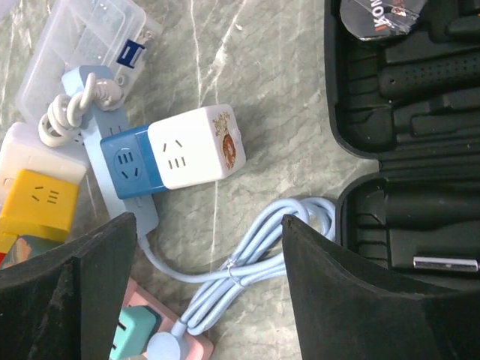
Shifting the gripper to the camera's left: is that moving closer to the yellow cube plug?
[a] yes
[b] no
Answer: a
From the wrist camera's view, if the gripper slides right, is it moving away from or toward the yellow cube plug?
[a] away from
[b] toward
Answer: a
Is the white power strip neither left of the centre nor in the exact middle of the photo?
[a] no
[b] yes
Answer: a
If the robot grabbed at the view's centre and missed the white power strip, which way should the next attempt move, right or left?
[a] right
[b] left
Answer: b
